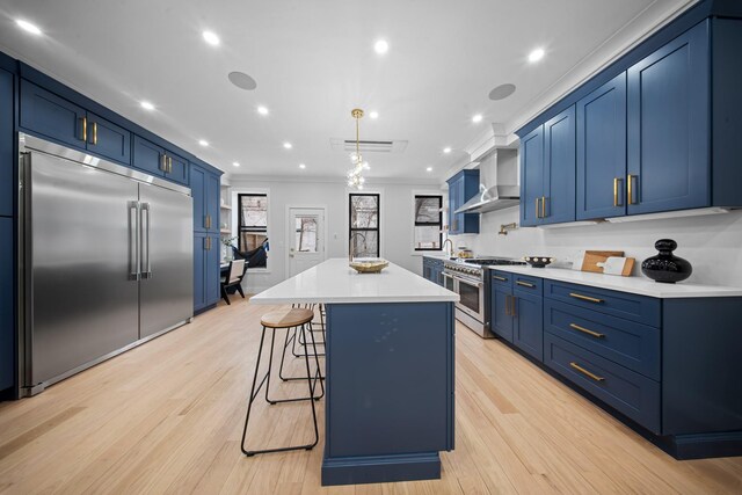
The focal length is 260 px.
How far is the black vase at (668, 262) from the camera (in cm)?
169.2
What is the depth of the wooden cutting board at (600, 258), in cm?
239.8
